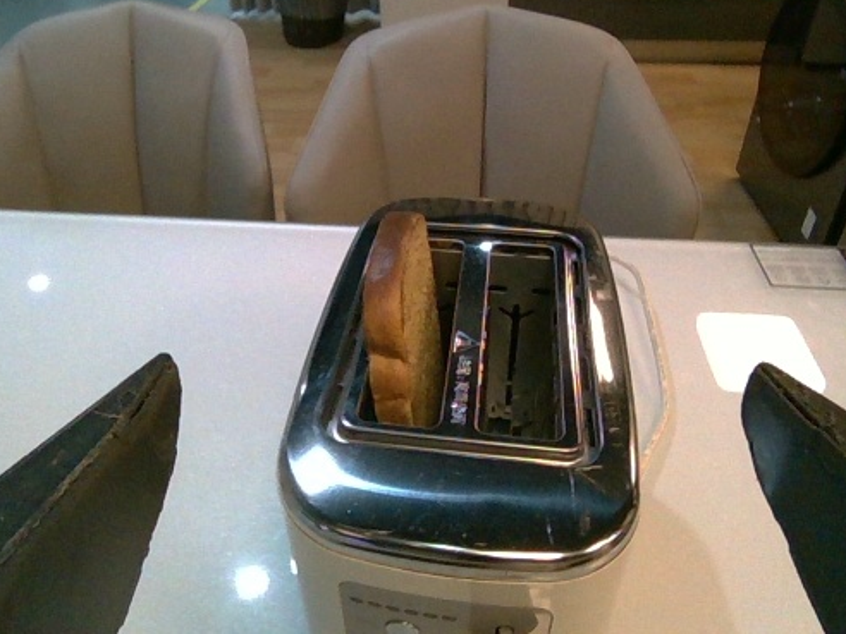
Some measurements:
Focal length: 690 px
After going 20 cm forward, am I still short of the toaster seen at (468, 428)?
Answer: Nope.
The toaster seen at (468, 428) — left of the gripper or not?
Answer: Nope.
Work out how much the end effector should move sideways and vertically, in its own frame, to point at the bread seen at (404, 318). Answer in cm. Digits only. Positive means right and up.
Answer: (-0.8, -12.5)
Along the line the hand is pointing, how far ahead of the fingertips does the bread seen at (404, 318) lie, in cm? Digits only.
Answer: 17.9
